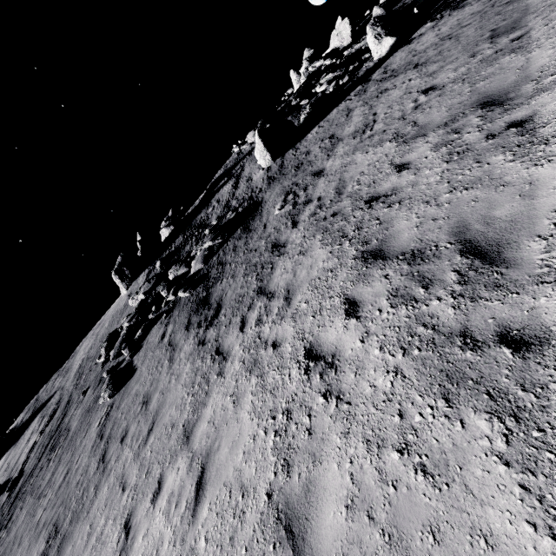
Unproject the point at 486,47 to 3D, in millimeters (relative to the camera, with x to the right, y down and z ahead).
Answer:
(5669, -6284, 7574)

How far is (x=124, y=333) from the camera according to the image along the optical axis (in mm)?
15633

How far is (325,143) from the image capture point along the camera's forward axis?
1342cm

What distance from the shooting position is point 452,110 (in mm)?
6617

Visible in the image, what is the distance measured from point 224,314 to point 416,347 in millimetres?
6982

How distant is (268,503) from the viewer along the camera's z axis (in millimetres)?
3562

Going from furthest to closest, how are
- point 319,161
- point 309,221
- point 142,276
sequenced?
point 142,276 → point 319,161 → point 309,221

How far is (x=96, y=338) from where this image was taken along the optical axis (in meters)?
20.6

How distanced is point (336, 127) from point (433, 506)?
49.3 ft

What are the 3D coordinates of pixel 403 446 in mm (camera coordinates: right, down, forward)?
(1241, 1662, 2748)

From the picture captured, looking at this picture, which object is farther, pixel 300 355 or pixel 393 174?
pixel 393 174

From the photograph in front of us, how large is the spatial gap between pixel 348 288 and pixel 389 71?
14178mm

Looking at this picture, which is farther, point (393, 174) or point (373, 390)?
point (393, 174)

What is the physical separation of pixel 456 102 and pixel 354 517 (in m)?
8.54

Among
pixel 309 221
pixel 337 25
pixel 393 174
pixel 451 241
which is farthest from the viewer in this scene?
pixel 337 25

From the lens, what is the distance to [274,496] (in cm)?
356

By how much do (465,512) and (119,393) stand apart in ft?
43.3

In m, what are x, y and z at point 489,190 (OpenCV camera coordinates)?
(3.12, -1.29, 4.09)

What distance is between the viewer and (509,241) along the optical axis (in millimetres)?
3314

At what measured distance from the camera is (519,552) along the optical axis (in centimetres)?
181

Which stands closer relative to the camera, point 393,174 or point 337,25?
point 393,174

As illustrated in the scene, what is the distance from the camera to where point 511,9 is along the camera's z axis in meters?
8.23

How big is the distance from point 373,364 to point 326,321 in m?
1.48
